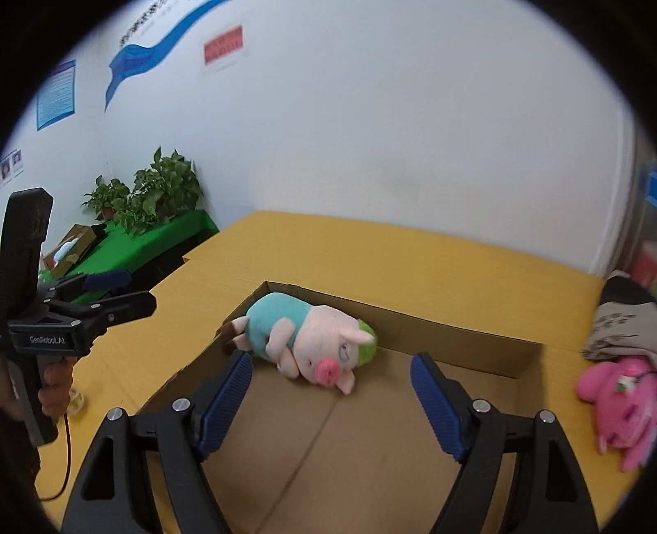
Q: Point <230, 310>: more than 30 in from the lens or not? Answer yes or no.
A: No
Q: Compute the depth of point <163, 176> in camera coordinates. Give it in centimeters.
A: 88.9 cm
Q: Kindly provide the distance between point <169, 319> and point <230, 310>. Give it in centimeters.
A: 14.6 cm
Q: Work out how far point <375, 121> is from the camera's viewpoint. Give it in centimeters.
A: 61.5 cm
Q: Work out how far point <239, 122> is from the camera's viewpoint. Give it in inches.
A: 30.5 in
